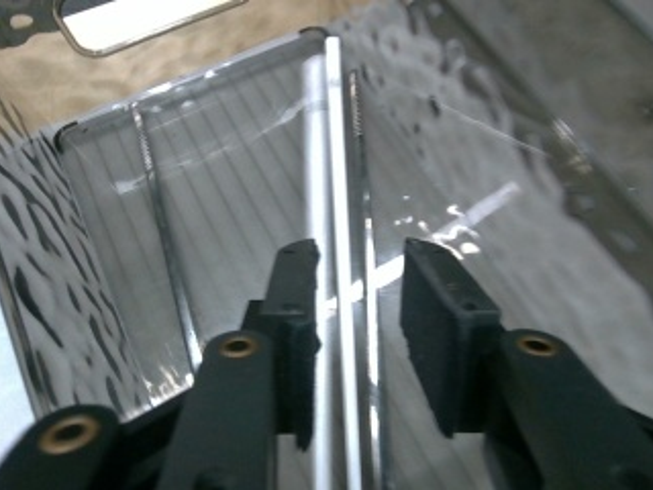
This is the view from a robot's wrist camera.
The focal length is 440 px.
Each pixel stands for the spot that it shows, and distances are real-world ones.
1. What's the straight distance from the point at column 570, row 268 over to the point at column 296, row 462? Round it.
12cm
2. How far away from the viewer does the point at column 443, row 243 sit? Round it.
19cm
3. need distance the point at column 9, row 358 to the point at column 417, row 154
Round it.
19cm
4. Roughly how far is the point at column 311, row 23 from the point at column 507, row 217 in the actual scene? Round it.
15cm
